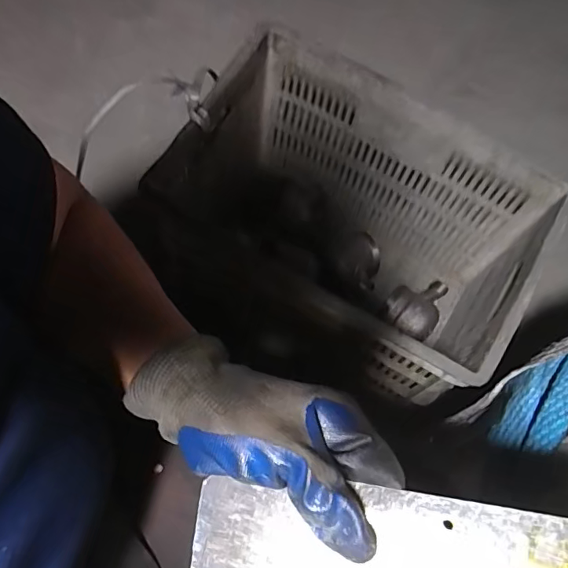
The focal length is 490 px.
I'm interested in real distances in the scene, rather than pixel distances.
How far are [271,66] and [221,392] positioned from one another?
2.147 ft

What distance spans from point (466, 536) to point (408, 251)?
746 millimetres

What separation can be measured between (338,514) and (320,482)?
16 mm

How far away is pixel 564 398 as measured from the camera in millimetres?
416

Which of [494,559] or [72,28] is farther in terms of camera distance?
[72,28]

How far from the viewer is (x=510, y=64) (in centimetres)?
104.8

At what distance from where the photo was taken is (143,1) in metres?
1.092

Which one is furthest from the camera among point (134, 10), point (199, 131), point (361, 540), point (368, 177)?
point (134, 10)

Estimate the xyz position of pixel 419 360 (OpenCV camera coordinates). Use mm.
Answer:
(154, 96, 575)

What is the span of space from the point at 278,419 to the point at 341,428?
3.4 cm

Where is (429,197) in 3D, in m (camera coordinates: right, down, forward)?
(0.211, -0.112, 0.807)

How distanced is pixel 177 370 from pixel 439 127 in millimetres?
578

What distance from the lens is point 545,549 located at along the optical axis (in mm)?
197

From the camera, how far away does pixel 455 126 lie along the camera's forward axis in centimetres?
69.5

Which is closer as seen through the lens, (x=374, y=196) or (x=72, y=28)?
(x=374, y=196)

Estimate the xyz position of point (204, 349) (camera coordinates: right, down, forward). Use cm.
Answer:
(-4.0, 3.5, 24.1)

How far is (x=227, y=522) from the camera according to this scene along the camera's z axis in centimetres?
22.6

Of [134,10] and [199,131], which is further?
[134,10]

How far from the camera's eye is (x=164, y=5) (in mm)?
1067

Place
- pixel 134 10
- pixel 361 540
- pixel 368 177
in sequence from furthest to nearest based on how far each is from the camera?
pixel 134 10 → pixel 368 177 → pixel 361 540

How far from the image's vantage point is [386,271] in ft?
2.874

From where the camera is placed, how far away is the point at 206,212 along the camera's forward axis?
0.644 meters

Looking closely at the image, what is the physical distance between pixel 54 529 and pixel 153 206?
496mm
